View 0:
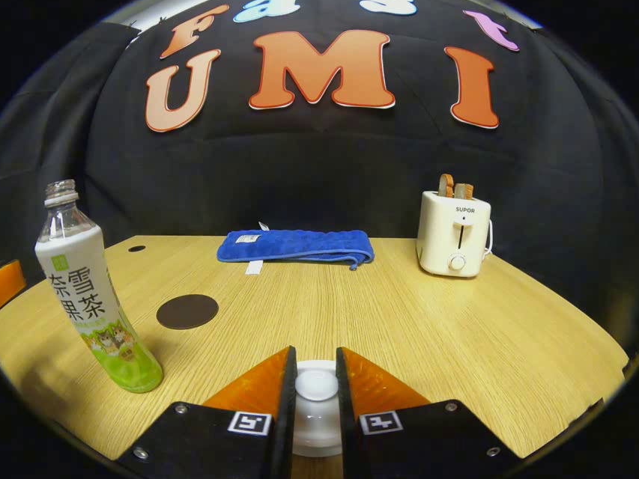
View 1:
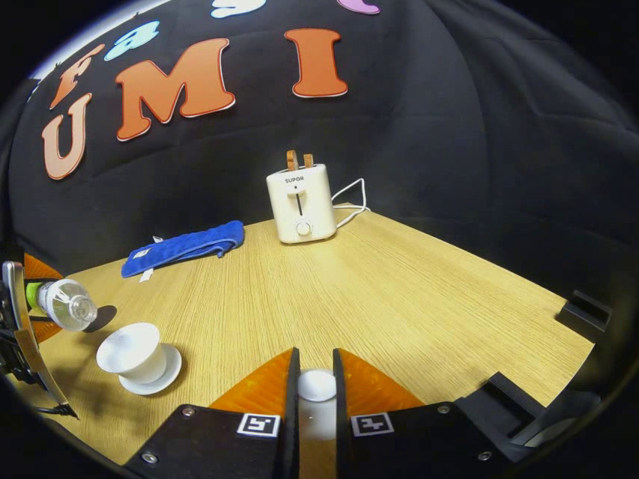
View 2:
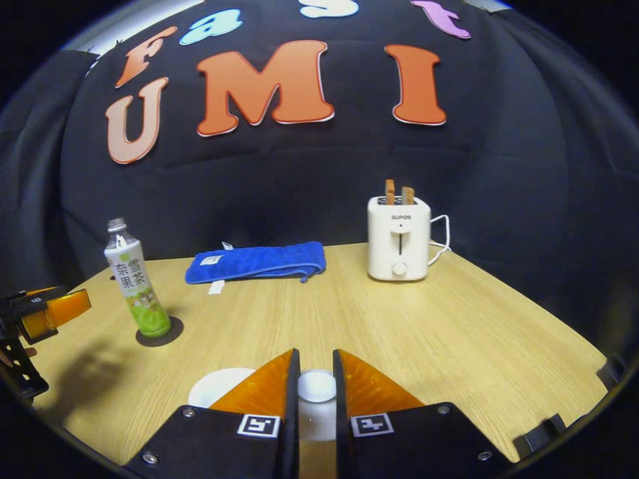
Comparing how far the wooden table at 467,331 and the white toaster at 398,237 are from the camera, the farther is the white toaster.
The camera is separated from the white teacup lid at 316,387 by 4 inches.
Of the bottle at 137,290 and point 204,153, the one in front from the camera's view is the bottle at 137,290.
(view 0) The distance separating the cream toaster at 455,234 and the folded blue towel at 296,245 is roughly 13 inches.
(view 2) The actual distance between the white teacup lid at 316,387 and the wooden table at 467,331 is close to 11 inches.
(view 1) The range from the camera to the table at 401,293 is 11 inches.
